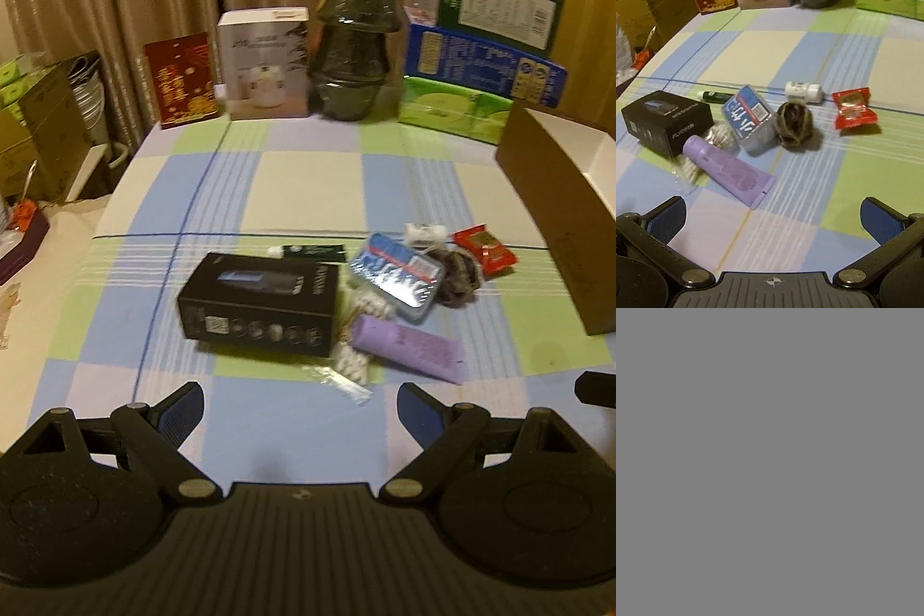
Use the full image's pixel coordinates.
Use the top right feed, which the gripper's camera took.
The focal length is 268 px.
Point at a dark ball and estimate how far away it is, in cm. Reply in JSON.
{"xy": [794, 121], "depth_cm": 30.5}
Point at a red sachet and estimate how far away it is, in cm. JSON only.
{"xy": [853, 107], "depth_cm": 30.9}
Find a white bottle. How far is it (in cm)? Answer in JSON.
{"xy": [804, 91], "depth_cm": 35.7}
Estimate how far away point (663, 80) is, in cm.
51.2
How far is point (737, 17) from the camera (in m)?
0.607
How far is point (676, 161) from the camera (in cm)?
34.5
